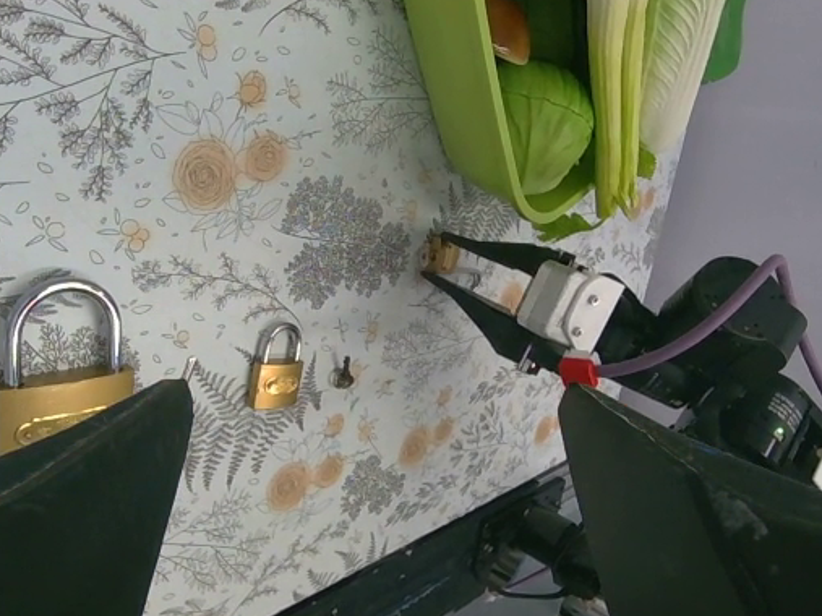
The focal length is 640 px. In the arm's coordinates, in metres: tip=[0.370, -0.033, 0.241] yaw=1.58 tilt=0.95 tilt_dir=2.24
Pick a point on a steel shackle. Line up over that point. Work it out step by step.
Steel shackle: pixel (25, 305)
Spot straight below the gripper: (20, 243)
Gap right in the image: about -0.004 m
Gap up in the image: about -0.028 m
Image right, in the arm's axes = (cos(yaw), sin(yaw)) = (cos(1.58), sin(1.58)) = (-0.009, 1.000)
Image up, in the arm's axes = (-sin(yaw), cos(yaw)) = (-1.000, -0.009)
Move = gap right * image right + gap up * image up = -0.004 * (-0.009, 1.000) + (-0.028) * (-1.000, -0.009) = (0.028, -0.004) m
New position = tip + move = (0.370, -0.033) + (0.028, -0.004) = (0.398, -0.037) m
Distance to move = sqrt(0.028^2 + (-0.004)^2) = 0.028 m
Lined up already (within 0.02 m)? 0.028 >= 0.02, so no
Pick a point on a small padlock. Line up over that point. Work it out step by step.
Small padlock: pixel (273, 378)
Spot straight below the gripper: (20, 243)
Gap right in the image: about 0.132 m
Gap up in the image: about -0.112 m
Image right, in the arm's axes = (cos(yaw), sin(yaw)) = (cos(1.58), sin(1.58)) = (-0.009, 1.000)
Image up, in the arm's axes = (-sin(yaw), cos(yaw)) = (-1.000, -0.009)
Move = gap right * image right + gap up * image up = 0.132 * (-0.009, 1.000) + (-0.112) * (-1.000, -0.009) = (0.111, 0.133) m
New position = tip + move = (0.370, -0.033) + (0.111, 0.133) = (0.481, 0.100) m
Distance to move = sqrt(0.111^2 + 0.133^2) = 0.173 m
Lined up already (within 0.02 m)? 0.173 >= 0.02, so no
